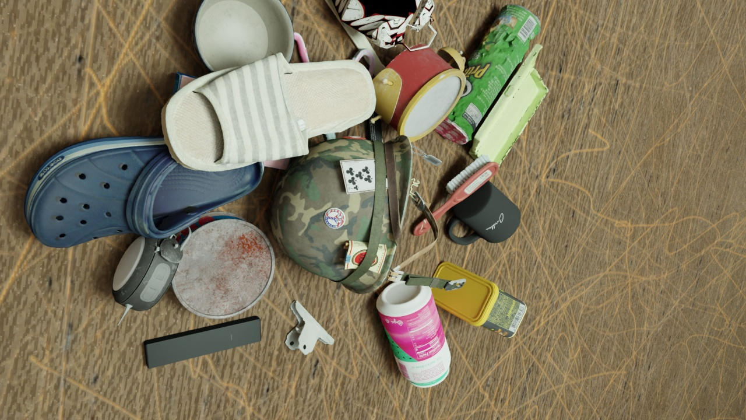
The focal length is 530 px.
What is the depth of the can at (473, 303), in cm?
88.6
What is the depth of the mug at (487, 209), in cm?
89.0
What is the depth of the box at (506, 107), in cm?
87.7
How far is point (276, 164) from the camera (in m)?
0.637
